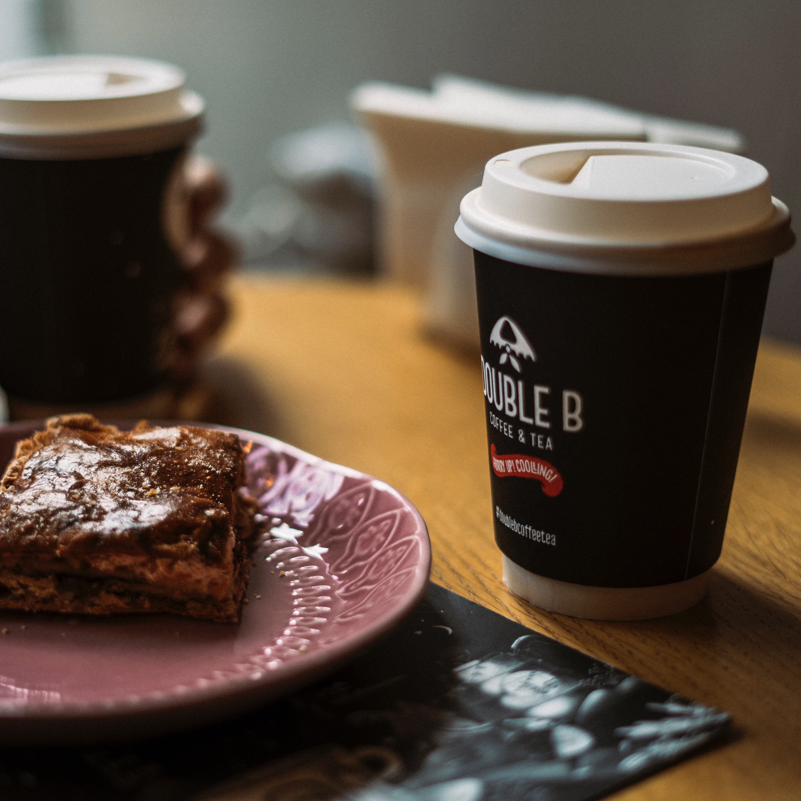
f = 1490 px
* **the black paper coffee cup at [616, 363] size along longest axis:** 5.0 inches
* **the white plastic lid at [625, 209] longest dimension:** 3.3 inches
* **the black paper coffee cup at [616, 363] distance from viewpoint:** 15.4 inches
